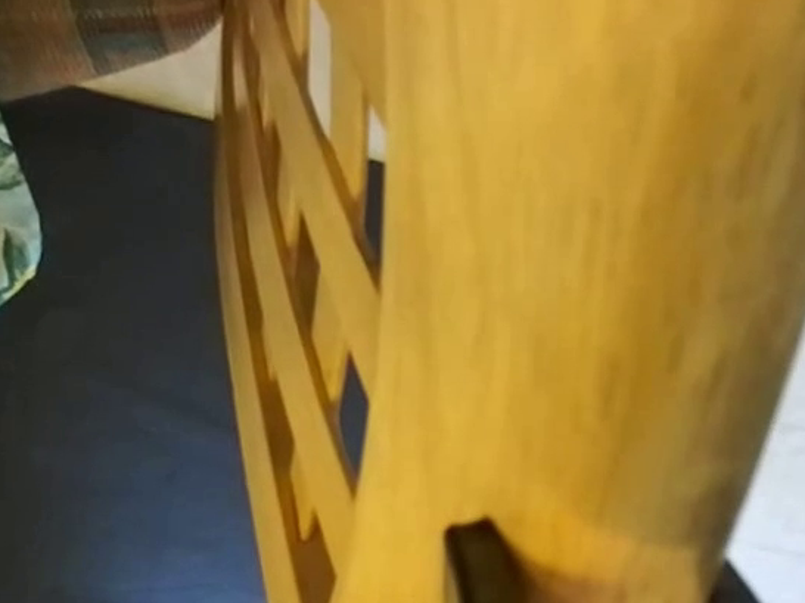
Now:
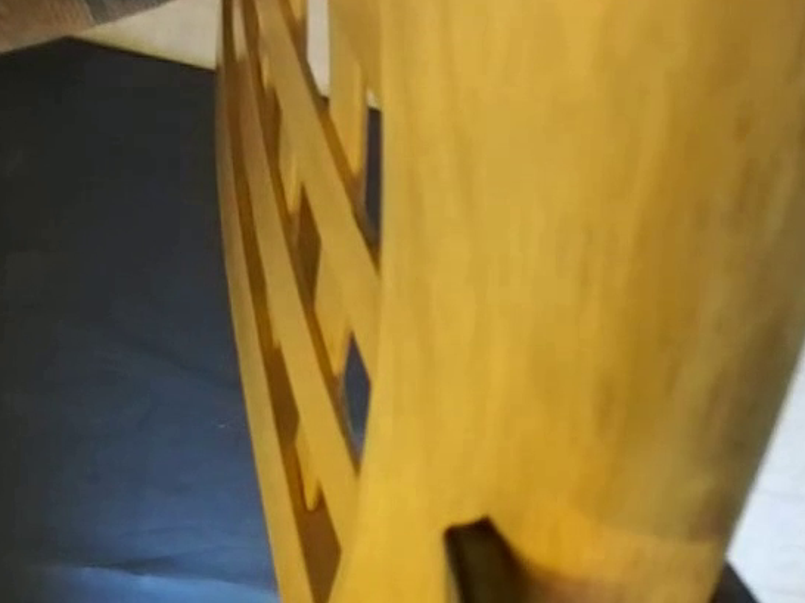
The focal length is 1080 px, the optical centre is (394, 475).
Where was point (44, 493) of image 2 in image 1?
[64, 549]
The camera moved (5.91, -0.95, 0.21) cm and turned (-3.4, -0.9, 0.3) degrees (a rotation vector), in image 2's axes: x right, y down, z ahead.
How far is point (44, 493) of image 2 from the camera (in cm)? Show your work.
Match in image 1: (64, 549)
Lens distortion: small
With the camera's turn undone = (64, 549) rotated by (3.4, 0.9, -0.3) degrees = (83, 486)
Disparity in x = 83 - 44 = 39 px
Pixels from centre = 83 - 394 = -311 px
Depth = (focal length * move right - pixels from centre * move ahead) / disparity = (1080 * 5.91 - (-311) * 0.21) / 39 = (6382.8 - (-65.31)) / 39 = 6448.11 / 39 = 165.3 cm
